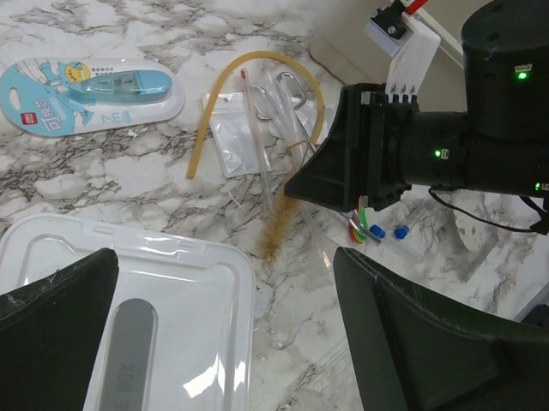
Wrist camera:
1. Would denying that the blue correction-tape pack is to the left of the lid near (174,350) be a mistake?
yes
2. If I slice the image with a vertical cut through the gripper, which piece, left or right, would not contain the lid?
right
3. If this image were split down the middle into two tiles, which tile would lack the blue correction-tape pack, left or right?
right
